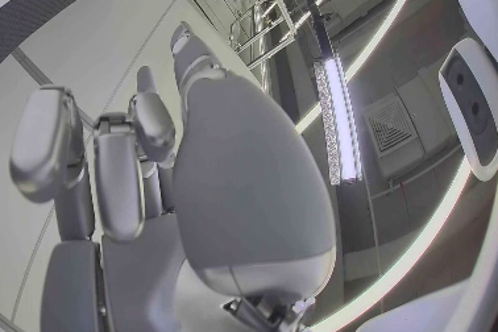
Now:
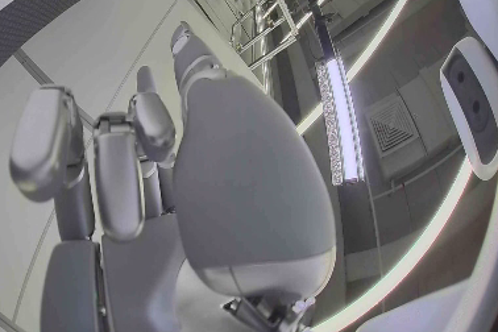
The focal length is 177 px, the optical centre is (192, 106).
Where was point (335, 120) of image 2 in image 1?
[333, 120]
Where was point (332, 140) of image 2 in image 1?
[330, 139]
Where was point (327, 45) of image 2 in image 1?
[326, 45]
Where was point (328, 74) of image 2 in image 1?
[327, 74]
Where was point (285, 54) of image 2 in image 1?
[283, 54]
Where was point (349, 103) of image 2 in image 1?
[348, 103]
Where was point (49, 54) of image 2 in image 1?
[47, 53]
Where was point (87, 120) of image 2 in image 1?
[86, 120]
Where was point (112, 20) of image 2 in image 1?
[110, 19]
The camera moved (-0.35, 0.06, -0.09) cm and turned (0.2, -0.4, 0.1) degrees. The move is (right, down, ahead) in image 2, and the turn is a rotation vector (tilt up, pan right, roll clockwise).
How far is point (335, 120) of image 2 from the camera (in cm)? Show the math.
Match in image 1: (333, 120)
Lens distortion: too large to triangulate
Estimated depth ≈ 46.8 cm
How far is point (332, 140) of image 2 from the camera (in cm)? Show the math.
Match in image 1: (330, 139)
Lens distortion: too large to triangulate
Estimated depth ≈ 46.1 cm
